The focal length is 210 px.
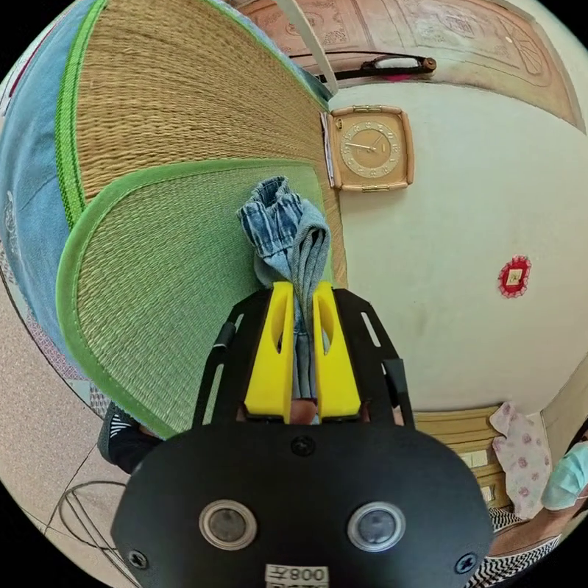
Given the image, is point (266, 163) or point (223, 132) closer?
point (223, 132)

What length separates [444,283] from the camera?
3.295 ft

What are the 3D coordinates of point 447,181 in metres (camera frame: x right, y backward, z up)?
(0.743, -0.745, 0.551)

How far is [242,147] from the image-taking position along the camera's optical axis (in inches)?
10.15

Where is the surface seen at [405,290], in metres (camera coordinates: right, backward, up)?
(0.663, -1.116, 0.020)

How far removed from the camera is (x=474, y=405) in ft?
4.48

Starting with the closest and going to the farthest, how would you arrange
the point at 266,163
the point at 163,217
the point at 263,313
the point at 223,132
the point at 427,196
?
the point at 263,313, the point at 163,217, the point at 223,132, the point at 266,163, the point at 427,196

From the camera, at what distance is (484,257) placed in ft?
2.74

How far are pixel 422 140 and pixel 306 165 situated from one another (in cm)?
67.8

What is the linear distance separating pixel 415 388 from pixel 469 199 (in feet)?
4.94

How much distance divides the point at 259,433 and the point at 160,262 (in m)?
0.16

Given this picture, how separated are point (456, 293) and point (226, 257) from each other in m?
1.30

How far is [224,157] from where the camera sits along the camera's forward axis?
0.23 meters

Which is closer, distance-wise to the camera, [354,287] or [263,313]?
[263,313]

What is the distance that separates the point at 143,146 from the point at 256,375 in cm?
19.7

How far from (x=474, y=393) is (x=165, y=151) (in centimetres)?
233.9

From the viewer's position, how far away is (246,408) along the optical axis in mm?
64

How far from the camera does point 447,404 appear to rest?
146.9 centimetres

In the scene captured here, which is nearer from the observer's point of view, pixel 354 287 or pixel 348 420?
pixel 348 420

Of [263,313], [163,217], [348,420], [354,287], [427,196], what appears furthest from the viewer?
[354,287]

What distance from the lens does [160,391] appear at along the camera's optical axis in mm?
155

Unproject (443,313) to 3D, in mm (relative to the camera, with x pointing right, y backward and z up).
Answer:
(940, -1093, -130)

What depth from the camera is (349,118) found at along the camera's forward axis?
705 mm
